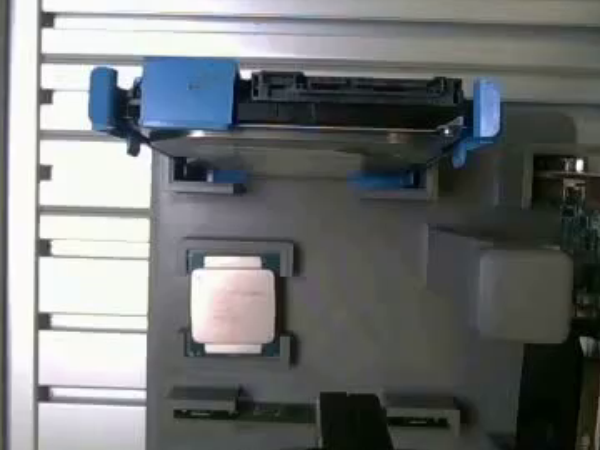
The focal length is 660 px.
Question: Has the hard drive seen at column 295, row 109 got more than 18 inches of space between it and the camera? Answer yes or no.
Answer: no

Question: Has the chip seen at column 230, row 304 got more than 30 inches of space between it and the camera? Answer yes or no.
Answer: no

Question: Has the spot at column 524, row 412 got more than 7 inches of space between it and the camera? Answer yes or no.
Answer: yes

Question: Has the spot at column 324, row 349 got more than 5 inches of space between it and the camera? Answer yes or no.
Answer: yes

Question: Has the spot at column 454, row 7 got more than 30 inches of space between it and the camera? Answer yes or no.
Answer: no

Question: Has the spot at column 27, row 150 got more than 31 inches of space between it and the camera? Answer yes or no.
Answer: no

